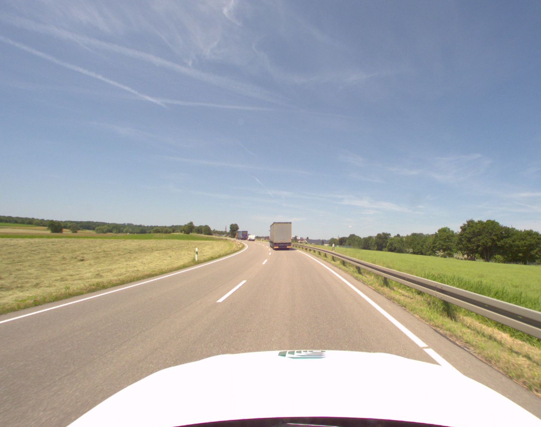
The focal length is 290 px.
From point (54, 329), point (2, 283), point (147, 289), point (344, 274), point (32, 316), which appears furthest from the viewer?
point (2, 283)

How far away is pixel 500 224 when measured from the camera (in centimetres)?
7322

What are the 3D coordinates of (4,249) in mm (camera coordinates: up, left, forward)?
(-4769, 34260, 41087)

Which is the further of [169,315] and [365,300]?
[365,300]

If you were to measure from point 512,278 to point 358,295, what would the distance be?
65.5 feet

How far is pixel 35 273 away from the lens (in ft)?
70.2

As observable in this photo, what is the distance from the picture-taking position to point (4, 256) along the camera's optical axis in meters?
31.0

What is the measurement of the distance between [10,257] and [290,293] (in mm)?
33119

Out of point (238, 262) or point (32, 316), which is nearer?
point (32, 316)

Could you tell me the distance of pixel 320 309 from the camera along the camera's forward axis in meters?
6.14

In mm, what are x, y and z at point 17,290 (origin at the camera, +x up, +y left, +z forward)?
(-3890, 12626, 15663)

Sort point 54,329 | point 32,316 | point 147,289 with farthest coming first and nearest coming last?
point 147,289
point 32,316
point 54,329

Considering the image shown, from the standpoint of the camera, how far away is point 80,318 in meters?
6.15

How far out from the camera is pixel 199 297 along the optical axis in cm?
800

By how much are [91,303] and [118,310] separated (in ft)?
4.44

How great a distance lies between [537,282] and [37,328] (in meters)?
25.7

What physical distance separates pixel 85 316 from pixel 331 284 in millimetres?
6893

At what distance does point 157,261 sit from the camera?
1254 inches

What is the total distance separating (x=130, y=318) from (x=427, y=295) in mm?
6375

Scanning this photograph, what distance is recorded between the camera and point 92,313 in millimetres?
6629

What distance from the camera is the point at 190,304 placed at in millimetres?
7084

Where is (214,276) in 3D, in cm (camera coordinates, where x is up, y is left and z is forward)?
(-276, 241, 1290)

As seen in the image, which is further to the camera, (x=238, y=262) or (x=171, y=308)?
(x=238, y=262)
